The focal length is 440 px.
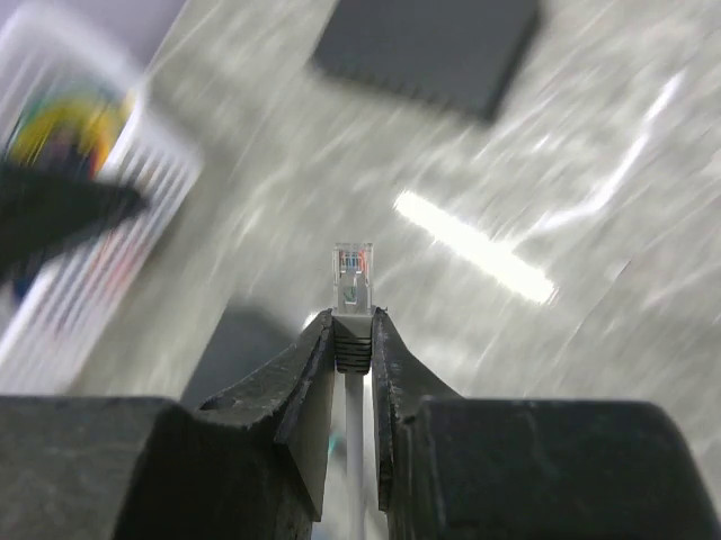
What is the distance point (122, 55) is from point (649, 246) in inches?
21.64

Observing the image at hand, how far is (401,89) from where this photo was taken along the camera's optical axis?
1.069 ft

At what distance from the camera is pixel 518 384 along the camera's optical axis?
283mm

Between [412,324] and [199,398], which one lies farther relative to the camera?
[199,398]

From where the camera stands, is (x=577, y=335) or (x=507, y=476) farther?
(x=577, y=335)

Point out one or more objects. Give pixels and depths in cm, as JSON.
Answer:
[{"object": "plug", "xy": [352, 273], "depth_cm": 14.1}, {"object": "switch", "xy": [427, 52], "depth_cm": 32.2}]

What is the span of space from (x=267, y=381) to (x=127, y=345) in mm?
411

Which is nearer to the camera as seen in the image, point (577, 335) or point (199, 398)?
point (577, 335)

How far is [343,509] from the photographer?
0.32 m

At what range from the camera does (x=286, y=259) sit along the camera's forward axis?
0.37m

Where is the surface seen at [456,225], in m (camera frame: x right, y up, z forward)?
(0.063, 0.030, 0.317)

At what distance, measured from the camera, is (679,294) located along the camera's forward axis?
256mm

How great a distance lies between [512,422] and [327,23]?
1.298 feet

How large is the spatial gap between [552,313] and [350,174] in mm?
185

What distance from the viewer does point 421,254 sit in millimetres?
324

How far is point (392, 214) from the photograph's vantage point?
1.113ft

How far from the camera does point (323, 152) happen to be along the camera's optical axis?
0.37m

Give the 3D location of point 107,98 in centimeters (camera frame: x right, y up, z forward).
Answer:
(-25.5, 16.5, 42.8)
